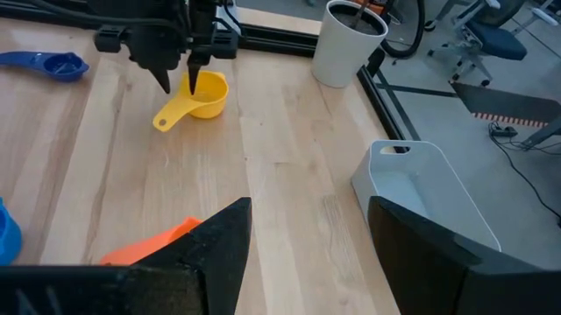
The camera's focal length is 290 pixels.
1. If depth is the z coordinate along the optical axis, pointing away from the lens, is the depth of the yellow cup seen at column 203, row 104 higher than that of the bright blue cup seen at column 10, row 232?
[a] yes
[b] no
a
2. If a sonar at the camera pinged, whose echo would come back first, the yellow cup seen at column 203, row 104 or the bright blue cup seen at column 10, row 232?
[a] the bright blue cup
[b] the yellow cup
a
3. Which direction, left or right from the camera's perspective, does the yellow cup seen at column 203, row 104 travel if someone pushes it directly toward the bright blue cup seen at column 10, row 232?
[a] right
[b] left
b
4. A lid slides in horizontally and hides the bright blue cup seen at column 10, row 232 only after hiding the yellow cup seen at column 203, row 104. From which side of the image does it enter: left or right?
[a] left
[b] right
b
